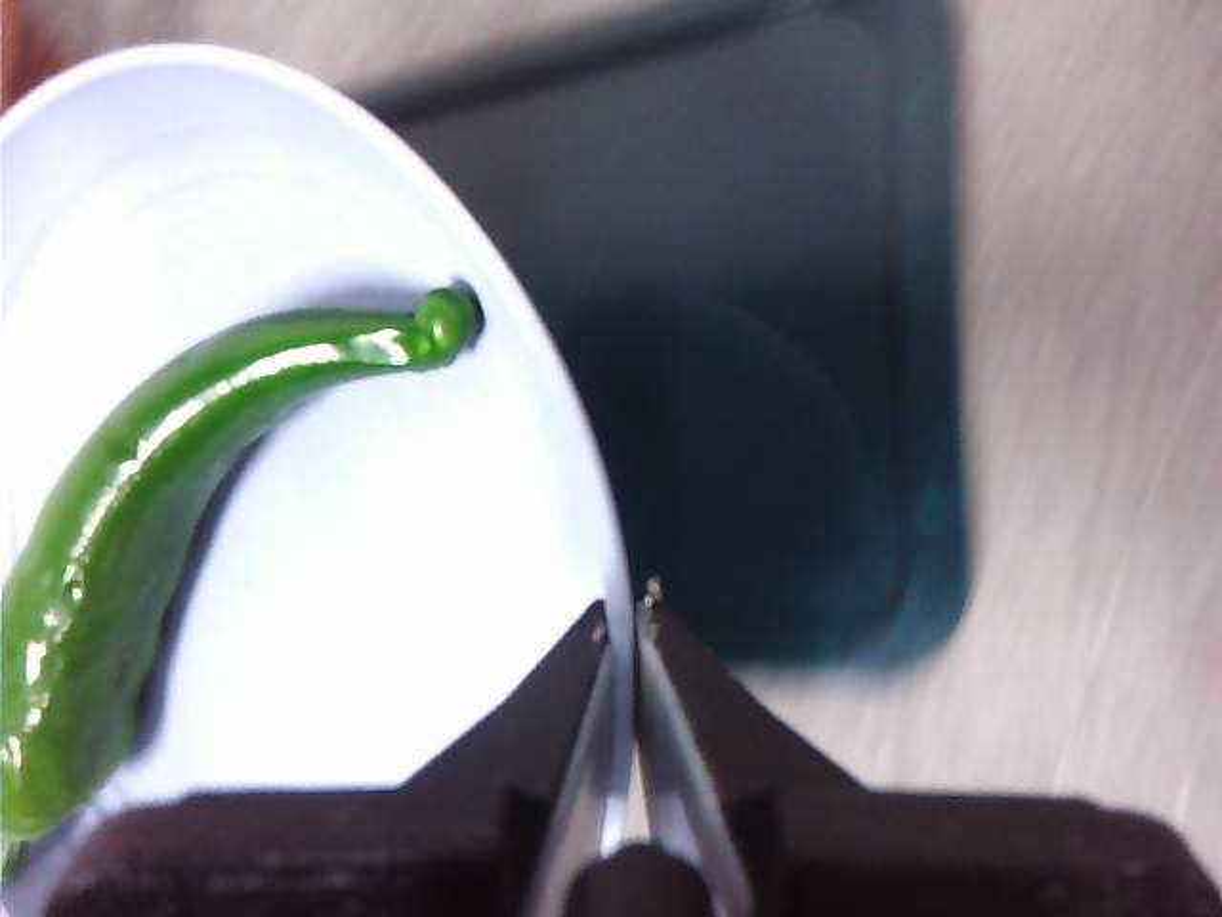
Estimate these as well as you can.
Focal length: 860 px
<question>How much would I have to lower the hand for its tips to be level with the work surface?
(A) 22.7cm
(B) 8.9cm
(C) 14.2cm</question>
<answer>B</answer>
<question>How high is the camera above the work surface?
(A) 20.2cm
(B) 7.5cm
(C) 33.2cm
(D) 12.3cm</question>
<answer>A</answer>
